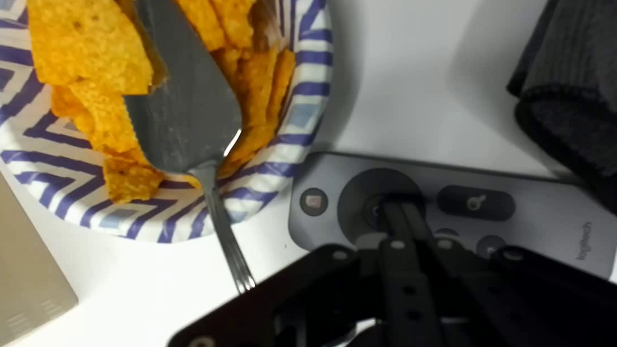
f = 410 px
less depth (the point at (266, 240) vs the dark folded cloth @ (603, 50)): dark folded cloth @ (603, 50)
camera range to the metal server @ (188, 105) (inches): 7
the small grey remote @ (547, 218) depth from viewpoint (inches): 7
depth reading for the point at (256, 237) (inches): 8
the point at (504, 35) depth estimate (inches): 7
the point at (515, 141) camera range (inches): 7
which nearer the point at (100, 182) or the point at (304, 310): point at (304, 310)
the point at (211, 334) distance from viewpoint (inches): 4
